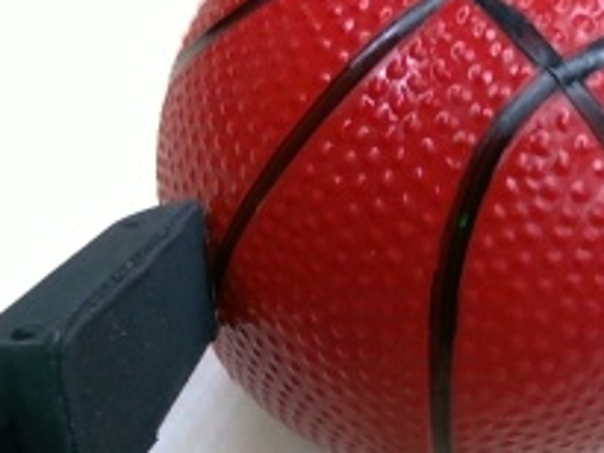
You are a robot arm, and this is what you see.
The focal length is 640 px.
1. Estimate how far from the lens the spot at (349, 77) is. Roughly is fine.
8 cm
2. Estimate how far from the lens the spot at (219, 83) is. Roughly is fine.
9 cm
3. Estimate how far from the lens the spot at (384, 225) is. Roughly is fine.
8 cm
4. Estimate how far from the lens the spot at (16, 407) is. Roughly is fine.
7 cm
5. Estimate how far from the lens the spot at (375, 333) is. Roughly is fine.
8 cm
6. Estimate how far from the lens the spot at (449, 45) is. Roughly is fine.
8 cm
